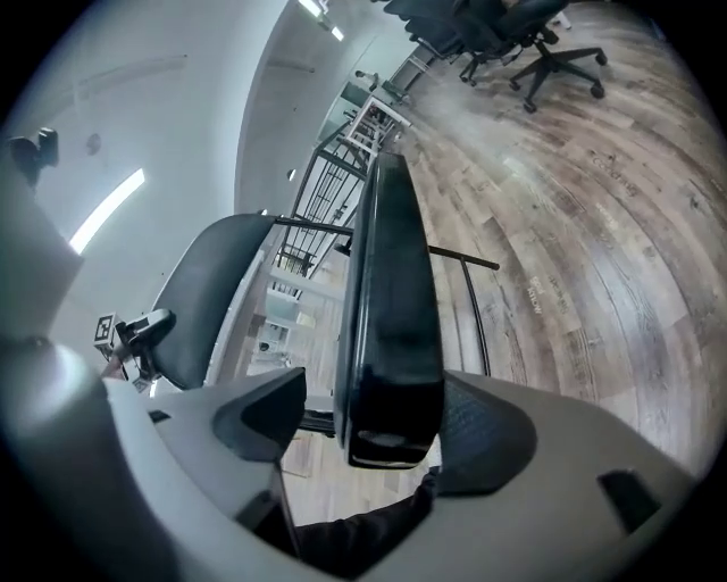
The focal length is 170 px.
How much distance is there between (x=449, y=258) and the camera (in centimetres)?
76.4

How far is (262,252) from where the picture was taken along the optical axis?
68.6 centimetres

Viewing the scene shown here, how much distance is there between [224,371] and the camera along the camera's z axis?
468mm

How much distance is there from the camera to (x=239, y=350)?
1.742ft
